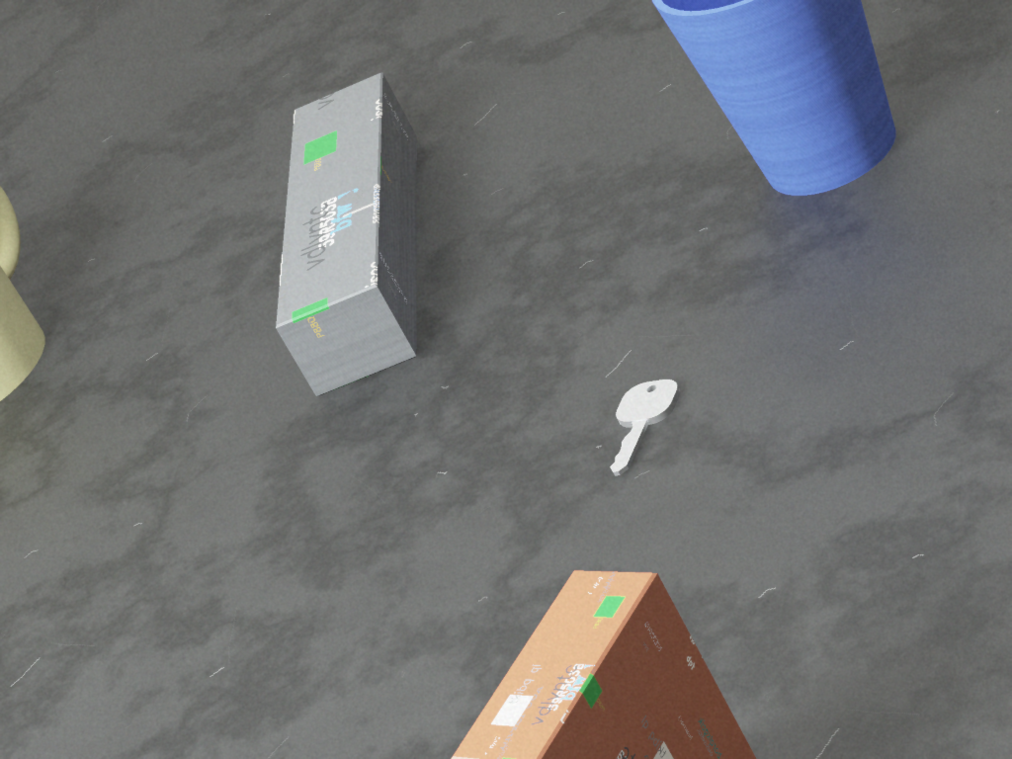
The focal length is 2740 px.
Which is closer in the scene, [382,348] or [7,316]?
[382,348]

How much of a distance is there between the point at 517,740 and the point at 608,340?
0.33 metres

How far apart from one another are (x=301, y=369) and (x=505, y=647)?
0.22 meters

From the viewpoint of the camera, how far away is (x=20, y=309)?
1.22m

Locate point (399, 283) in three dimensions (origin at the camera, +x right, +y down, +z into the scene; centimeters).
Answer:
(-4.2, -3.9, 109.6)

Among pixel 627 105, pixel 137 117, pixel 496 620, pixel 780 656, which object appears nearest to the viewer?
pixel 780 656

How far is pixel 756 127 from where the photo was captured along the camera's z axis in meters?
1.03

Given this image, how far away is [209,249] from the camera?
123.6 centimetres

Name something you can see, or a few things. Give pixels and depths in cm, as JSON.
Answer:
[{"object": "box", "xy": [350, 237], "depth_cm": 110.0}]

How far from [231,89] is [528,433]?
435 mm

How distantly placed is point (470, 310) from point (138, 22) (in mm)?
487

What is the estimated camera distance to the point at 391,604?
3.109 feet

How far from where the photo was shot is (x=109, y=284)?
1.25 m

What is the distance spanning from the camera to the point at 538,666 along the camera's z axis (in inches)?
29.00

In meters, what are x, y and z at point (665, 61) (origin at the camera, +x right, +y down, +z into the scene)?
(0.069, -0.138, 1.188)

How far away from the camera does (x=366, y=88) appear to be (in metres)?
1.21

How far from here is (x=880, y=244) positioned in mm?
996

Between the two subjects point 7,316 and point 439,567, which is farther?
point 7,316
